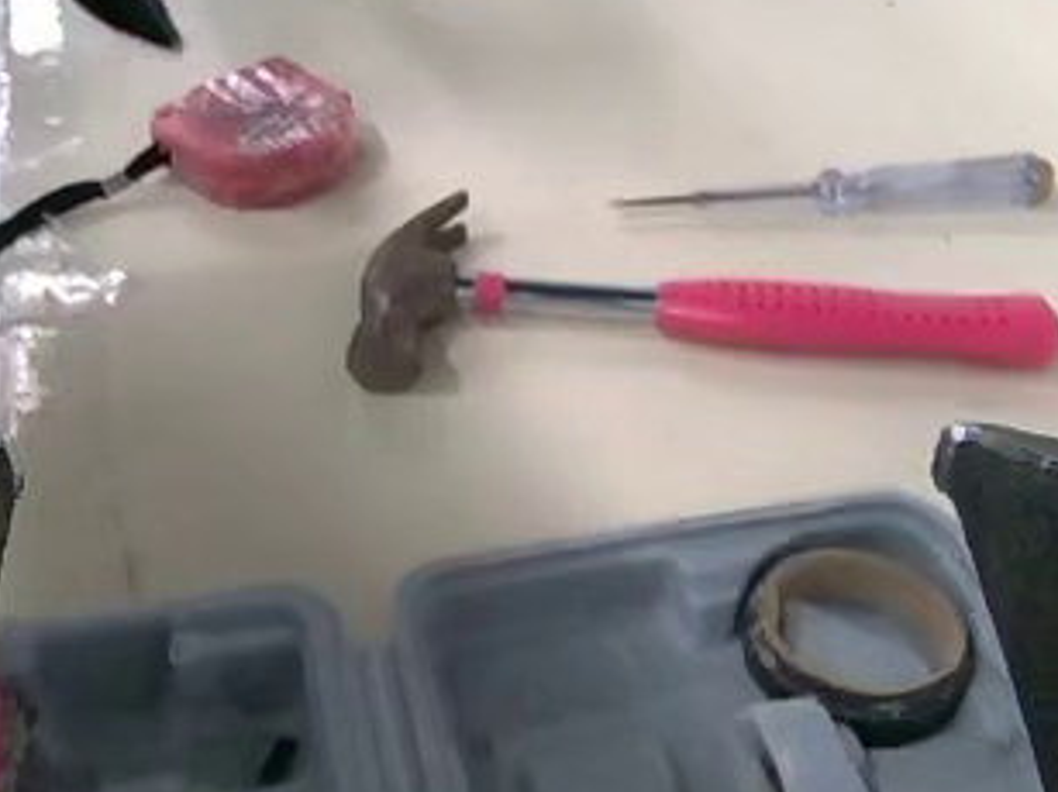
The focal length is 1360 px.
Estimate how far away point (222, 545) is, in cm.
31.1
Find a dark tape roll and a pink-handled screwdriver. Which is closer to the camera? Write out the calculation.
Dark tape roll: at (825, 573), depth ~ 27.5 cm
Pink-handled screwdriver: at (1011, 332), depth ~ 33.4 cm
Depths: 27.5 < 33.4
Answer: dark tape roll
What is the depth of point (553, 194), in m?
0.412
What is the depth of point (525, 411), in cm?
33.8
